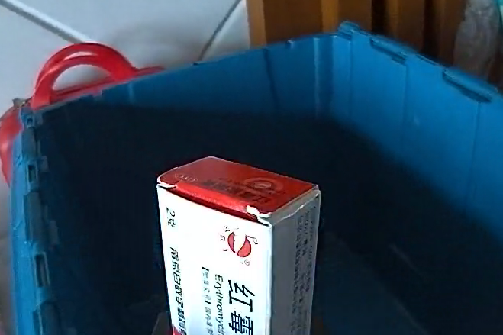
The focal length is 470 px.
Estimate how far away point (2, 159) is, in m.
0.63
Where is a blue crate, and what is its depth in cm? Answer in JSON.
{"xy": [404, 156], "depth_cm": 49.9}
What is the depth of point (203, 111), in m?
0.53
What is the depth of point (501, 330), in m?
0.41
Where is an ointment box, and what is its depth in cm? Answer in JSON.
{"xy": [240, 294], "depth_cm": 8.8}
